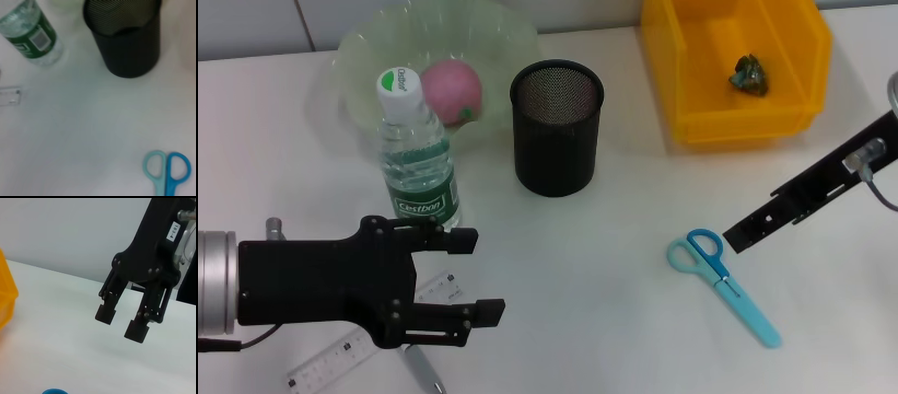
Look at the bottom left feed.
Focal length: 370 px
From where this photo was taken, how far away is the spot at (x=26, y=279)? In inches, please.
Close to 29.6 inches.
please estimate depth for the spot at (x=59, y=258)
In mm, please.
Approximately 854 millimetres.
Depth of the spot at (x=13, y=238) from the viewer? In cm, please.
Its depth is about 84.6 centimetres.
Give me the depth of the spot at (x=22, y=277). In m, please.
It's about 0.758 metres away.
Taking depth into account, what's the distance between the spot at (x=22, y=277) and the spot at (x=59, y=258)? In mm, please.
~126 millimetres
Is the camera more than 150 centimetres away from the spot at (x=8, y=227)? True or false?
False
